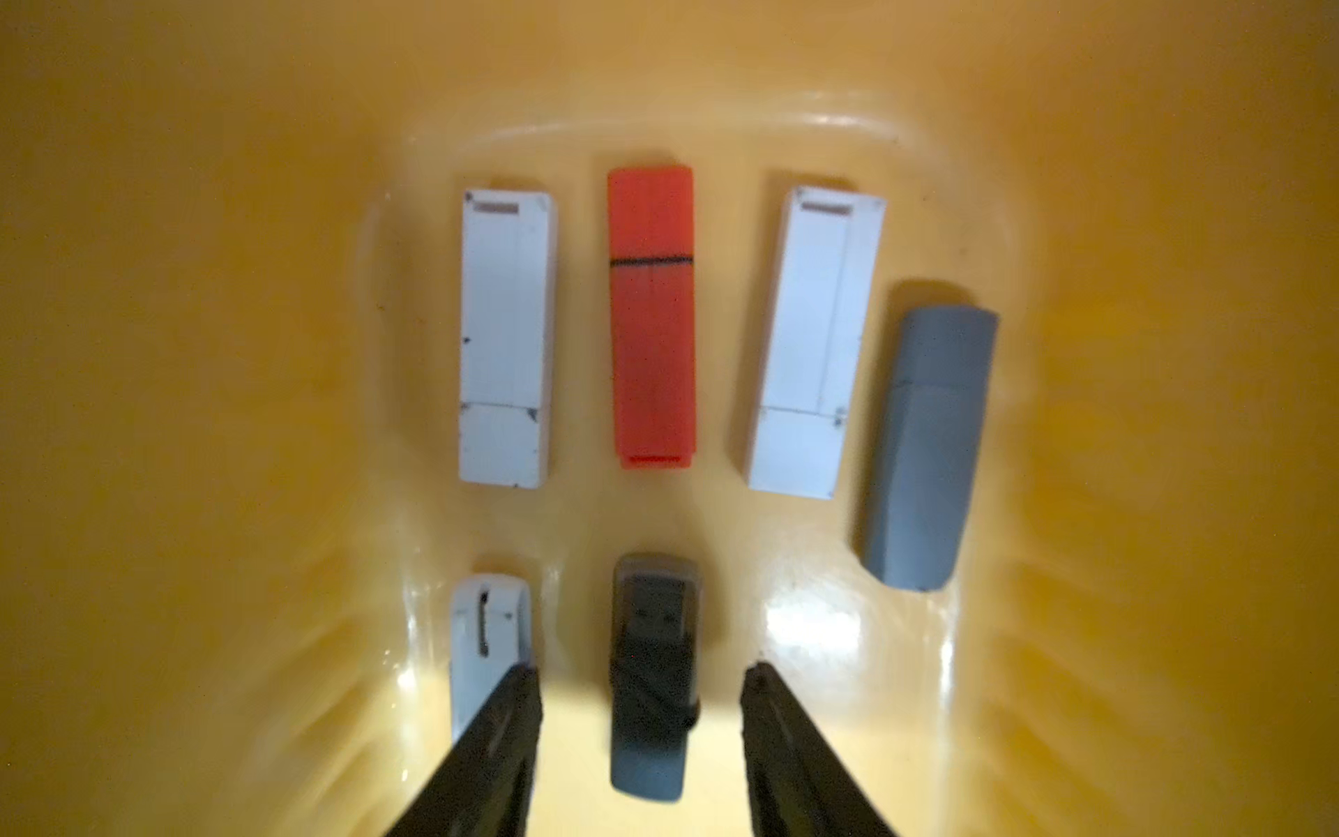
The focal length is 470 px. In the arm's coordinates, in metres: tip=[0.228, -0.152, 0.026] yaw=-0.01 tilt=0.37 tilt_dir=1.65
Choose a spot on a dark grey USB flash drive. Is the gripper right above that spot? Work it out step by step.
Dark grey USB flash drive: at (653, 672)
Where the gripper would land: (652, 670)
Offset right in the picture ≈ 0.000 m
Offset up in the picture ≈ -0.001 m
Picture right, in the arm's axes = (cos(yaw), sin(yaw)) = (cos(-0.01), sin(-0.01)) = (1.000, -0.010)
Picture up, in the arm's axes = (-sin(yaw), cos(yaw)) = (0.010, 1.000)
Move = offset right × picture right + offset up × picture up = 0.000 × (1.000, -0.010) + (-0.001) × (0.010, 1.000) = (0.000, -0.001) m
Goal = tip + move = (0.228, -0.152) + (0.000, -0.001) = (0.228, -0.153) m
Distance to move = √(0.000² + (-0.001)²) = 0.001 m
Lined up (within 0.02 m)? 0.001 < 0.02, so yes
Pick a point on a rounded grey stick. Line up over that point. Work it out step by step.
Rounded grey stick: at (928, 450)
Where the gripper would land: (652, 670)
Offset right in the picture ≈ 0.057 m
Offset up in the picture ≈ 0.044 m
Picture right, in the arm's axes = (cos(yaw), sin(yaw)) = (cos(-0.01), sin(-0.01)) = (1.000, -0.010)
Picture up, in the arm's axes = (-sin(yaw), cos(yaw)) = (0.010, 1.000)
Move = offset right × picture right + offset up × picture up = 0.057 × (1.000, -0.010) + 0.044 × (0.010, 1.000) = (0.057, 0.043) m
Goal = tip + move = (0.228, -0.152) + (0.057, 0.043) = (0.285, -0.109) m
Distance to move = √(0.057² + 0.043²) = 0.071 m
Lined up to begin with (within 0.02 m)? 0.071 ≥ 0.02, so no
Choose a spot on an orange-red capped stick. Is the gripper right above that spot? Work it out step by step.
Orange-red capped stick: at (653, 319)
Where the gripper would land: (652, 670)
Offset right in the picture ≈ 0.000 m
Offset up in the picture ≈ 0.069 m
Picture right, in the arm's axes = (cos(yaw), sin(yaw)) = (cos(-0.01), sin(-0.01)) = (1.000, -0.010)
Picture up, in the arm's axes = (-sin(yaw), cos(yaw)) = (0.010, 1.000)
Move = offset right × picture right + offset up × picture up = 0.000 × (1.000, -0.010) + 0.069 × (0.010, 1.000) = (0.001, 0.069) m
Goal = tip + move = (0.228, -0.152) + (0.001, 0.069) = (0.229, -0.083) m
Distance to move = √(0.001² + 0.069²) = 0.069 m
Lined up (within 0.02 m)? 0.069 ≥ 0.02, so no
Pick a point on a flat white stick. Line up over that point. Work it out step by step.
Flat white stick: at (508, 340)
Where the gripper would land: (652, 670)
Offset right in the picture ≈ -0.029 m
Offset up in the picture ≈ 0.065 m
Picture right, in the arm's axes = (cos(yaw), sin(yaw)) = (cos(-0.01), sin(-0.01)) = (1.000, -0.010)
Picture up, in the arm's axes = (-sin(yaw), cos(yaw)) = (0.010, 1.000)
Move = offset right × picture right + offset up × picture up = -0.029 × (1.000, -0.010) + 0.065 × (0.010, 1.000) = (-0.028, 0.065) m
Goal = tip + move = (0.228, -0.152) + (-0.028, 0.065) = (0.200, -0.087) m
Distance to move = √((-0.028)² + 0.065²) = 0.071 m
Lined up to begin with (within 0.02 m)? 0.071 ≥ 0.02, so no
